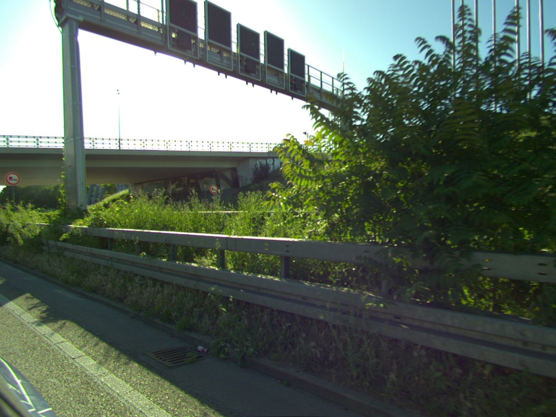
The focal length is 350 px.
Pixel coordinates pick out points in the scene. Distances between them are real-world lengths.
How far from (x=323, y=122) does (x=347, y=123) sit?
0.74 feet

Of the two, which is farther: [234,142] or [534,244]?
[234,142]

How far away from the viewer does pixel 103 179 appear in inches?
2094

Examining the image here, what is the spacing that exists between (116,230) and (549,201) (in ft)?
22.9

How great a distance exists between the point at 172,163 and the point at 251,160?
8860 millimetres

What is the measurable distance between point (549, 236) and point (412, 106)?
53.7 inches

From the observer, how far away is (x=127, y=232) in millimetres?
6656

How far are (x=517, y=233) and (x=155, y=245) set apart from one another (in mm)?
6306

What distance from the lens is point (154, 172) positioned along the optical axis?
45518mm

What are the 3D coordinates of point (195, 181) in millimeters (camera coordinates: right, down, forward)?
(-11384, -3672, 48372)

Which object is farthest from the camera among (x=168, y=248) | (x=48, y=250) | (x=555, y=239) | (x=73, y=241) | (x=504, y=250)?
(x=48, y=250)

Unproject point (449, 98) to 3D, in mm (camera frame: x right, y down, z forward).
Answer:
(1245, -774, 2465)

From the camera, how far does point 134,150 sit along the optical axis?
117ft

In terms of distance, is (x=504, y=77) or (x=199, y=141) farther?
(x=199, y=141)

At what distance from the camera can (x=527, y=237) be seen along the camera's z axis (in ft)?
7.59

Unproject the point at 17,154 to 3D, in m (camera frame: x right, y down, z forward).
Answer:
(-23.88, -4.86, 32.80)

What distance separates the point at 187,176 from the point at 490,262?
50129 millimetres

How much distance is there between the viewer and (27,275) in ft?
28.9

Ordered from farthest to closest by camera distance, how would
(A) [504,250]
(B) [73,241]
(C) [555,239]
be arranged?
(B) [73,241] > (A) [504,250] > (C) [555,239]

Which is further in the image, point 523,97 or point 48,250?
point 48,250

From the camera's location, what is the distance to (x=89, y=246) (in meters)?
7.85

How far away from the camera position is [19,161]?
3458 cm

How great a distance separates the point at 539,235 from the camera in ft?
7.36
